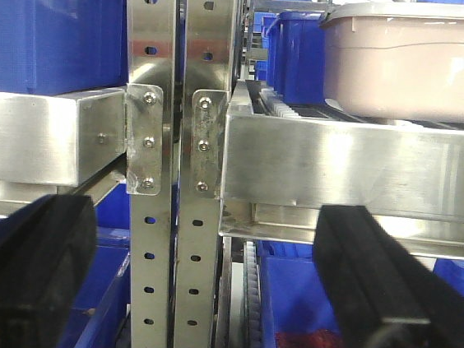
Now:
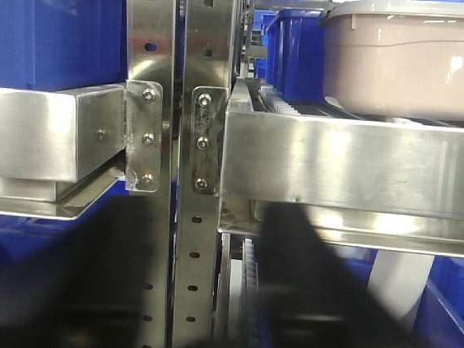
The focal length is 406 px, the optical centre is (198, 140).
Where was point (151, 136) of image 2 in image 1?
[152, 139]
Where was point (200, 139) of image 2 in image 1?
[200, 142]
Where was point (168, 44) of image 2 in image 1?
[168, 48]
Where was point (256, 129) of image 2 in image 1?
[256, 132]
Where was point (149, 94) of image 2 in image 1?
[149, 97]
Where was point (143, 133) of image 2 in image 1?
[144, 137]
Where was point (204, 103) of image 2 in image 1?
[204, 106]
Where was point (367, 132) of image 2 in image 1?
[367, 134]
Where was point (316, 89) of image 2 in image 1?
[316, 91]
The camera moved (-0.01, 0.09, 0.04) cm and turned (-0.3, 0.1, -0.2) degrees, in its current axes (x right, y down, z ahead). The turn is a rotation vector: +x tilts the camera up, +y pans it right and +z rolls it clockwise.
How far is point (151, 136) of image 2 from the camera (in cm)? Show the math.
Same point in image 1: (152, 139)
Lens distortion: small
Corrected for the turn = (152, 139) rotated by (0.3, -0.1, 0.2) degrees = (151, 137)
Parallax in y = 137 - 136 = 1 px, too small to triangulate
Depth by eye ≈ 44.5 cm
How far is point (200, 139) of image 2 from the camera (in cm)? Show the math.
Same point in image 1: (200, 142)
Lens distortion: small
Corrected for the turn = (200, 142) rotated by (0.3, -0.1, 0.2) degrees = (199, 140)
Parallax in x = 199 - 200 = -1 px, too small to triangulate
Depth by eye ≈ 44.9 cm
